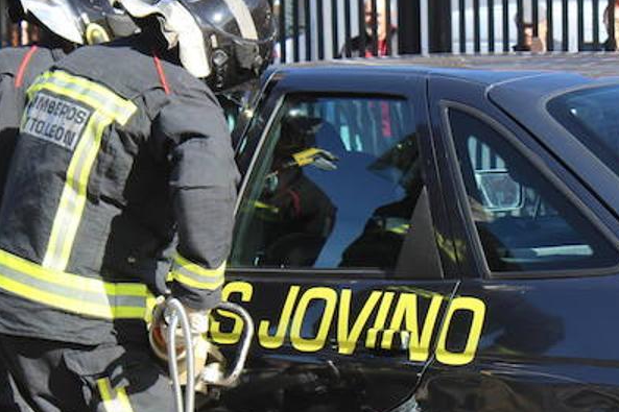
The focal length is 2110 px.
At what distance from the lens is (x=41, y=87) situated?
5.40 meters

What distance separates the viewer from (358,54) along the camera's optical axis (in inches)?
514

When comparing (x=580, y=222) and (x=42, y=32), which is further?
(x=42, y=32)

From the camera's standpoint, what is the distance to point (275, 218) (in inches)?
235

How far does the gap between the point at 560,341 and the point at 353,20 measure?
870 cm

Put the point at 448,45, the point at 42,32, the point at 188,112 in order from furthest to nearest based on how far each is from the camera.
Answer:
the point at 448,45, the point at 42,32, the point at 188,112

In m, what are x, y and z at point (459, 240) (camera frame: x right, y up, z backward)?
(0.38, -0.09, -5.36)

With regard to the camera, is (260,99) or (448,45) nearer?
(260,99)

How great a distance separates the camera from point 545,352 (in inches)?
198

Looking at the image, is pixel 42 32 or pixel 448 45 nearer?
pixel 42 32

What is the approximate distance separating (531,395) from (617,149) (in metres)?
0.70

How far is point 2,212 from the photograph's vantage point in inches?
215

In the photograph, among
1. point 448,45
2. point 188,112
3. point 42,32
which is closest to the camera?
point 188,112

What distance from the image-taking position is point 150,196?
5334mm

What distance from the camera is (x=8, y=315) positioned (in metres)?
5.33

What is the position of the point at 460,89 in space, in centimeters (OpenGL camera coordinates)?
(40, 31, -560)

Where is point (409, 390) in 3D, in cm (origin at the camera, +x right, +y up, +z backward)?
(25, -46, -531)

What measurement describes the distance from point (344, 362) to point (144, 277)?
0.57 meters

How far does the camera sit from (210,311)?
17.7ft

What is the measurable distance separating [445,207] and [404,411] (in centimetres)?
54

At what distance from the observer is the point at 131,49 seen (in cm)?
535

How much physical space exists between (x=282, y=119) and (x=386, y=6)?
7.09 metres

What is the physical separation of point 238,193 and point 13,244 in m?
0.86
